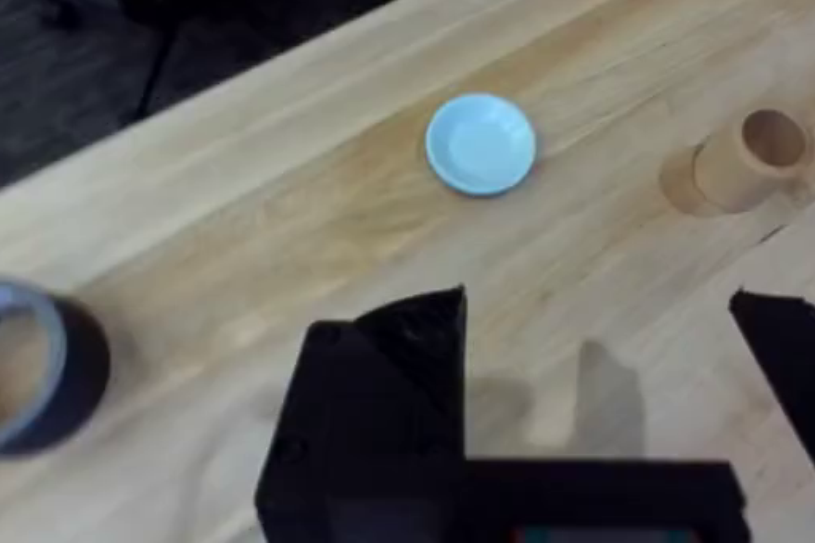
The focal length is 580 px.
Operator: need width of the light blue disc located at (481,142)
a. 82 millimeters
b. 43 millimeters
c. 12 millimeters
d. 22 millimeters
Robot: a
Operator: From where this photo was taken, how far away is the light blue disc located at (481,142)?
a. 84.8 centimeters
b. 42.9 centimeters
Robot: b
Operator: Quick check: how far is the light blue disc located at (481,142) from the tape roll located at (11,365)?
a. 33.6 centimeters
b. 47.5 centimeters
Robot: a
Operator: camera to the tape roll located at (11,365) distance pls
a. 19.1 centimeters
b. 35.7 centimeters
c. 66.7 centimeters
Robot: b
